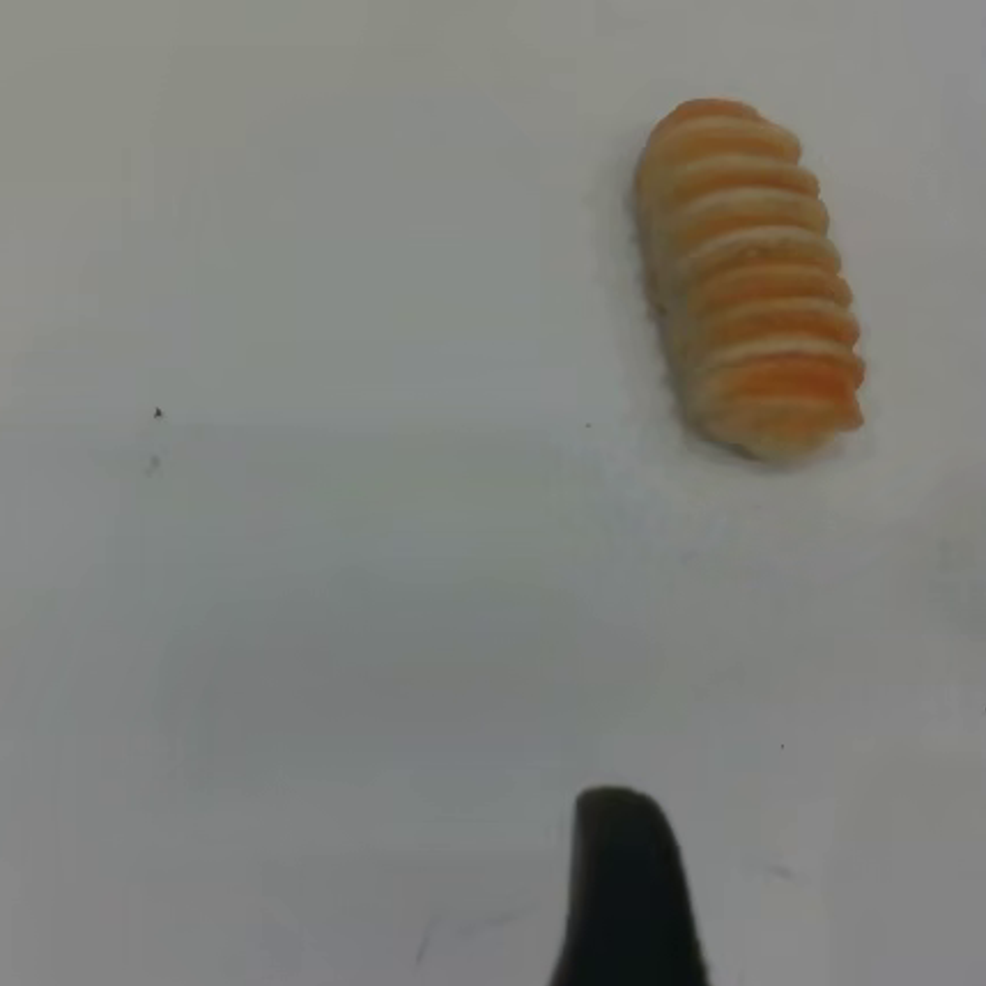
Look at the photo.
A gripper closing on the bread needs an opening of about 6.6 centimeters.
